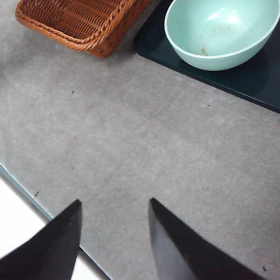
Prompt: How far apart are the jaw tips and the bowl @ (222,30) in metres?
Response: The gap is 0.318 m.

